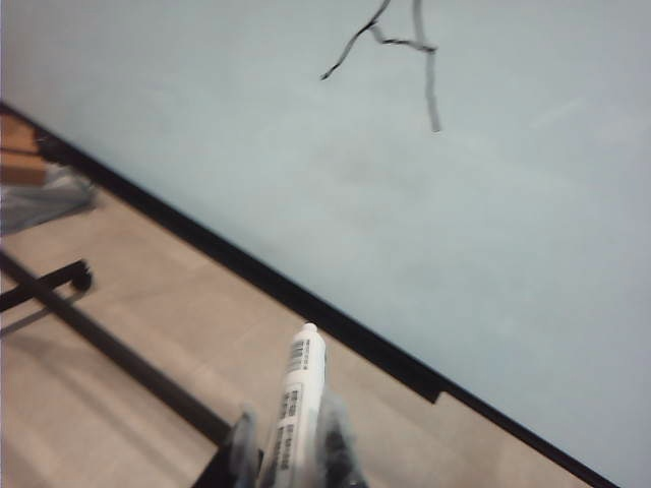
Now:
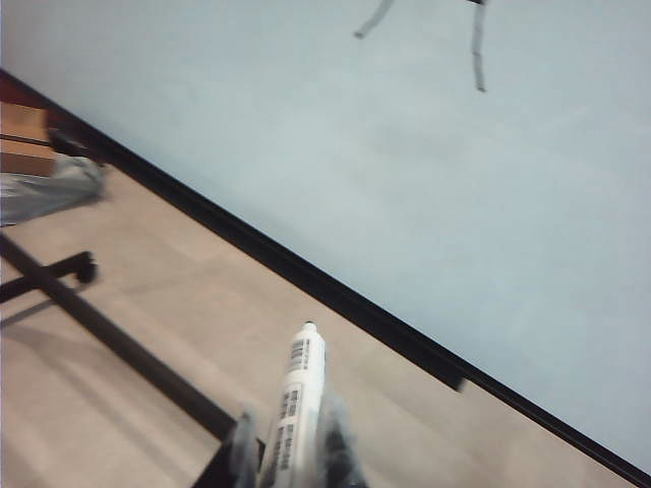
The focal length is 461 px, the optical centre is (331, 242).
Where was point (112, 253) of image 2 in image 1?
[108, 261]
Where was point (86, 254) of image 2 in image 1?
[82, 263]
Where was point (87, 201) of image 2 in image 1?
[80, 210]
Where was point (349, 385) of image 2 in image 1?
[342, 386]
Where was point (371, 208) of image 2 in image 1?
[347, 231]
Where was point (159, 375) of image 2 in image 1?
[155, 383]
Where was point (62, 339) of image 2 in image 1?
[61, 347]
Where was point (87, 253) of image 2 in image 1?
[83, 262]
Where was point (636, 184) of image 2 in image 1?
[577, 214]
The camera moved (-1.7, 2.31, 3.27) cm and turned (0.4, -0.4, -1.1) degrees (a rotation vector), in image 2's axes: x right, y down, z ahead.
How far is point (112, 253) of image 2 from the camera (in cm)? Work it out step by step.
In image 1: (108, 261)
Lens distortion: small
Without the rotation = (108, 261) rotated by (-0.4, 0.4, 1.1) degrees = (112, 260)
Shift in y = 260 − 253 = 7 px, too small to triangulate
Estimated depth ≈ 144.6 cm
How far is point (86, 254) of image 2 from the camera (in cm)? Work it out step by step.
In image 1: (82, 263)
Lens distortion: small
Without the rotation = (82, 263) rotated by (-0.4, 0.4, 1.1) degrees = (86, 261)
Shift in y = 261 − 254 = 7 px, too small to triangulate
Estimated depth ≈ 126.8 cm
